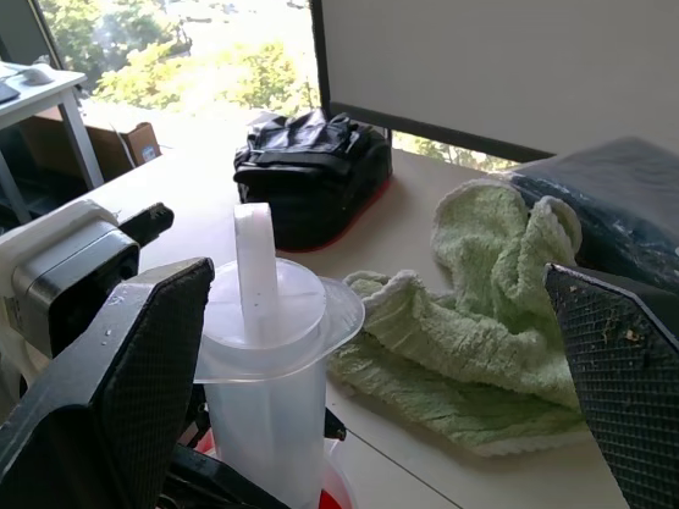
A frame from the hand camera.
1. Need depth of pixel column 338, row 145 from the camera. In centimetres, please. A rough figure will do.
55 centimetres
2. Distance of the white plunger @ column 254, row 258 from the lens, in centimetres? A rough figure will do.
11 centimetres
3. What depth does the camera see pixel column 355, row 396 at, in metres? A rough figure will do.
0.38 metres
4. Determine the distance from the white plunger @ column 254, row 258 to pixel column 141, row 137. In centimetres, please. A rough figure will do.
140 centimetres
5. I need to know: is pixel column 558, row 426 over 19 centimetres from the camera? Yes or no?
yes
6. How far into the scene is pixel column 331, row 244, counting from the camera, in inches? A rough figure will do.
21 inches
